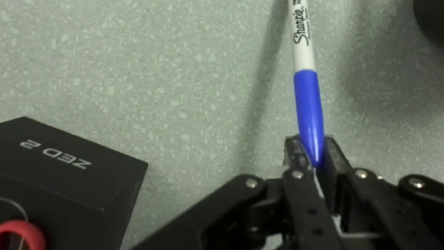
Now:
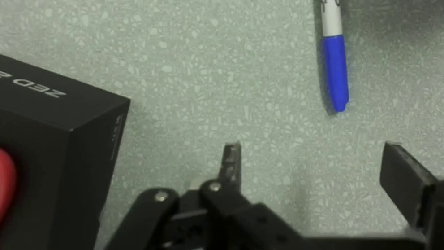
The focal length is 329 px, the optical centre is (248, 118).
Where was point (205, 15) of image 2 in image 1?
[224, 91]
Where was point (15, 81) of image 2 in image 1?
[44, 151]
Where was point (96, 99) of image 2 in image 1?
[118, 167]
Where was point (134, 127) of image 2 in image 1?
[149, 189]
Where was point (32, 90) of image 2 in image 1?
[60, 161]
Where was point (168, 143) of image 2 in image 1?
[181, 205]
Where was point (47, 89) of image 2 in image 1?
[74, 160]
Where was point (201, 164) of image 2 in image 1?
hidden
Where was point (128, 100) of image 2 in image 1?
[146, 164]
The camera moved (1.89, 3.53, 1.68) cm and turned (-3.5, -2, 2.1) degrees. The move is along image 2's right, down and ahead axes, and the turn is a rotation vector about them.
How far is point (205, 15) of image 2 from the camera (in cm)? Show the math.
In image 1: (224, 91)
Lens distortion: small
Corrected for the turn = (224, 91) rotated by (3.5, 2, -2.1) degrees = (234, 71)
Disparity in y = 71 − 15 = 56 px
Pixels from centre = 71 − 118 = -47 px
Depth = (focal length × move down − pixels from centre × move ahead) / disparity = (329 × 3.53 − (-47) × 1.68) / 56 = (1161.37 − (-78.96)) / 56 = 1240.33 / 56 = 22.1 cm
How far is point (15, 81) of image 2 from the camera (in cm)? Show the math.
In image 1: (44, 151)
Lens distortion: small
Corrected for the turn = (44, 151) rotated by (3.5, 2, -2.1) degrees = (61, 137)
Disparity in y = 137 − 81 = 56 px
Pixels from centre = 137 − 118 = 19 px
Depth = (focal length × move down − pixels from centre × move ahead) / disparity = (329 × 3.53 − 19 × 1.68) / 56 = (1161.37 − 31.92) / 56 = 1129.45 / 56 = 20.2 cm
